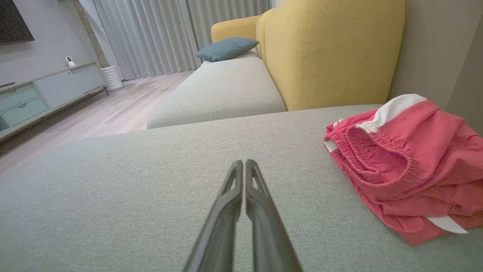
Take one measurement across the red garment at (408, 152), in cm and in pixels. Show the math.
Real size: about 17.0 cm
Opposite edges: (388, 102), (442, 235)
Apparent size = sqrt((442 - 388)^2 + (235 - 102)^2) = 144 px
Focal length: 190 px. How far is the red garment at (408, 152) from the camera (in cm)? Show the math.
Distance from the camera = focal length * real size / apparent size = 190 * 17.0 / 144 = 22.4 cm
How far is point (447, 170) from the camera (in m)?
0.182
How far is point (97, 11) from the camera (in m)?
3.148
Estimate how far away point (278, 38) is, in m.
0.816
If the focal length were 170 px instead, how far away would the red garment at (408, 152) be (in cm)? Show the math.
Distance from the camera = focal length * real size / apparent size = 170 * 17.0 / 144 = 20.1 cm
